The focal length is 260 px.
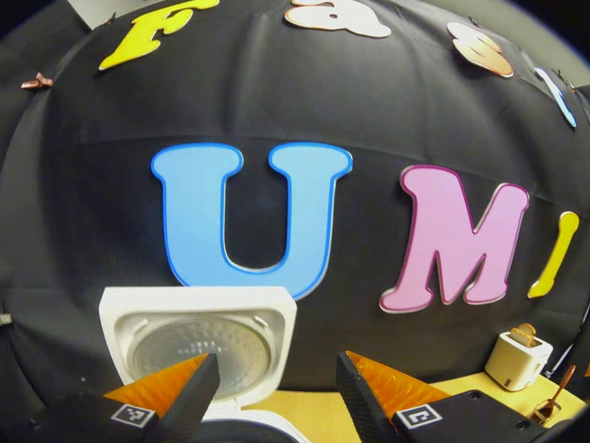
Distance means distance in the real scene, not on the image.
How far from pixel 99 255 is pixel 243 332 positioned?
0.367 metres

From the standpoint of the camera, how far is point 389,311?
1.409 ft

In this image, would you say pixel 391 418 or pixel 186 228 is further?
pixel 186 228

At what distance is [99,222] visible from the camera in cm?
38.9

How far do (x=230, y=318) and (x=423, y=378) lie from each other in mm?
609

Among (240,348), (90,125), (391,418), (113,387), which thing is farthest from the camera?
(113,387)

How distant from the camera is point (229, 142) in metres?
0.386

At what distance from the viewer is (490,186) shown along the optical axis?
15.41 inches

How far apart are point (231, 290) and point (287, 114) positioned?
318 millimetres

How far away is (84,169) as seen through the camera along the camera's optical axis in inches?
14.72

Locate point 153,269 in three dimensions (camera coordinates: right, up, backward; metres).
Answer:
(-0.259, -0.097, -0.404)

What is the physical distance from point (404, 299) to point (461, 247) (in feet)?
0.530

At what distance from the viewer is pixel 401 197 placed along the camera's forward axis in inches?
15.67

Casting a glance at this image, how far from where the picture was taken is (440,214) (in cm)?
39.7

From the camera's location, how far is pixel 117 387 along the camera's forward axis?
42.4 cm

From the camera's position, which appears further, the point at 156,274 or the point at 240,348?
the point at 156,274

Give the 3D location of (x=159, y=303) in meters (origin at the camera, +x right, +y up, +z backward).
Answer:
(-0.132, -0.089, -0.209)
